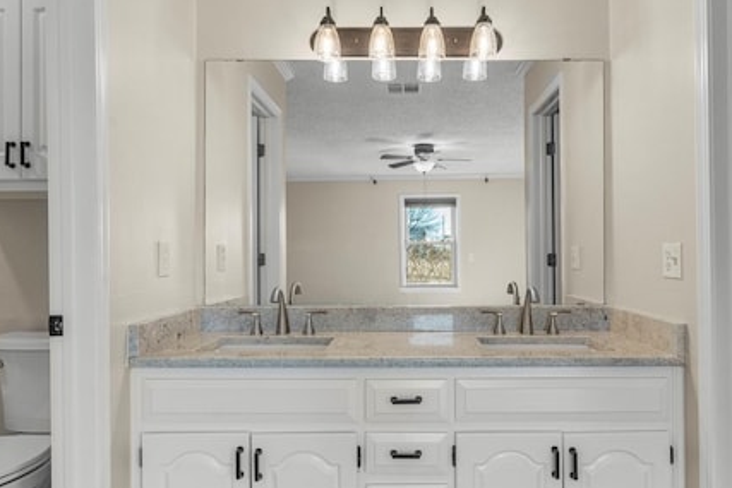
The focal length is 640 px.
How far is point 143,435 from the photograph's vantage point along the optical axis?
6.74 feet

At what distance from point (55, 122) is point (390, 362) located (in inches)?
46.6

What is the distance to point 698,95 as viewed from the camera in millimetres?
1770

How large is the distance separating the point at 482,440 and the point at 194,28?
194 cm

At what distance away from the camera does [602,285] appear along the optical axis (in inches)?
98.8

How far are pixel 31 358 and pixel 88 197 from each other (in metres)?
1.01

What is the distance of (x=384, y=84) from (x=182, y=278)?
1.12 m

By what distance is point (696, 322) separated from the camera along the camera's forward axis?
70.6 inches

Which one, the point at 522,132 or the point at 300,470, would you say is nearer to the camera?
the point at 300,470

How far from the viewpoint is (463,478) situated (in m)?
2.00

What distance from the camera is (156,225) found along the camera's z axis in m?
2.24

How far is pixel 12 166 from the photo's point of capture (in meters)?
2.29

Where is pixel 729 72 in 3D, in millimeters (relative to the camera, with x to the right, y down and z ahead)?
(1014, -478, 1722)

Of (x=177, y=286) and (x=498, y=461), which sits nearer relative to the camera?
(x=498, y=461)

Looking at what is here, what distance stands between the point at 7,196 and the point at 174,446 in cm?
119

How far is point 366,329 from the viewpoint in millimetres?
2657

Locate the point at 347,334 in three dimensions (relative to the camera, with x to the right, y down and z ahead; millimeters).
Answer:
(-72, 367, 2581)

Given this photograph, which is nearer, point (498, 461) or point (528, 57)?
point (498, 461)

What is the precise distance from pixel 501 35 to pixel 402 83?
1.48 ft

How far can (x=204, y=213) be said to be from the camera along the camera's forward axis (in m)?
2.65

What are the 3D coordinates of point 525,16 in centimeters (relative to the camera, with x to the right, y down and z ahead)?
(66, -93, 258)
